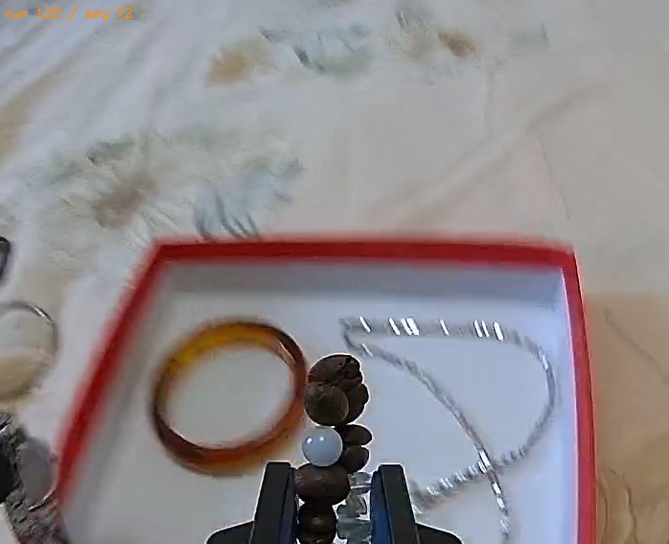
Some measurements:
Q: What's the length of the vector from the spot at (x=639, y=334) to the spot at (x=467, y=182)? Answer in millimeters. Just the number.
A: 134
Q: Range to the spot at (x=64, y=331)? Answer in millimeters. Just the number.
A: 326
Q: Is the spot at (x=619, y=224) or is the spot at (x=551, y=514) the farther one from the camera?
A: spot at (x=619, y=224)
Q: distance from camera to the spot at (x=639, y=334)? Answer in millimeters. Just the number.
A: 239
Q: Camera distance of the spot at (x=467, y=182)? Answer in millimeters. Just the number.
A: 331
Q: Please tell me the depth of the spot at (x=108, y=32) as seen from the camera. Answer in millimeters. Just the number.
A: 708
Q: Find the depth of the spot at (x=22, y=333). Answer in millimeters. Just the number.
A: 331
